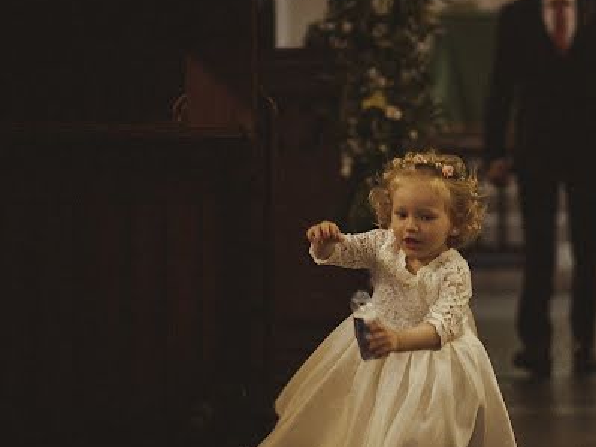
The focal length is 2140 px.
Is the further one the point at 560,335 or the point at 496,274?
the point at 496,274

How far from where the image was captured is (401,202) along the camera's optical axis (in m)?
4.69

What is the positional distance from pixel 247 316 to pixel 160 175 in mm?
502

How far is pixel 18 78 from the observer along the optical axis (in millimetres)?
5238

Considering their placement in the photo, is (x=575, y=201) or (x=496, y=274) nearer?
(x=575, y=201)

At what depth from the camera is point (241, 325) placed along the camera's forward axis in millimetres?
5615

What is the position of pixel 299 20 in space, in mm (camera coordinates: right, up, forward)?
(13, 1822, 19190)

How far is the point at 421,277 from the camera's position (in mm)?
4725

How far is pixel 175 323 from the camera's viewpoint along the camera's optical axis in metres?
5.41

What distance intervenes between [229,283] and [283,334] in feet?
6.85

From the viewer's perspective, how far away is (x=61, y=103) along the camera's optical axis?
5.31 m

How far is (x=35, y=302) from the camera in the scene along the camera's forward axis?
4985mm

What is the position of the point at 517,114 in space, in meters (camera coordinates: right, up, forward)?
(0.85, 0.42, 8.32)

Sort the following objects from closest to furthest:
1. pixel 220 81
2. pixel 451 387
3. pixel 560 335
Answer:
pixel 451 387
pixel 220 81
pixel 560 335

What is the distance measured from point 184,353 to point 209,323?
0.13 metres

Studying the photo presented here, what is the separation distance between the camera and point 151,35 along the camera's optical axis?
17.8 feet

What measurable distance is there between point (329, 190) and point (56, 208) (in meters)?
2.86

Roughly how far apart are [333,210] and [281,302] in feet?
1.26

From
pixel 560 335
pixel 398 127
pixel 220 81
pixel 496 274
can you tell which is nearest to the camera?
pixel 220 81

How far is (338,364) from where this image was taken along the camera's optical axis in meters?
4.82

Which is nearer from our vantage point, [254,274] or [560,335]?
[254,274]

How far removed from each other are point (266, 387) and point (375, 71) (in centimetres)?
164

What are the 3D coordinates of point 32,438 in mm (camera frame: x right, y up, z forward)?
(-619, -500, 4995)
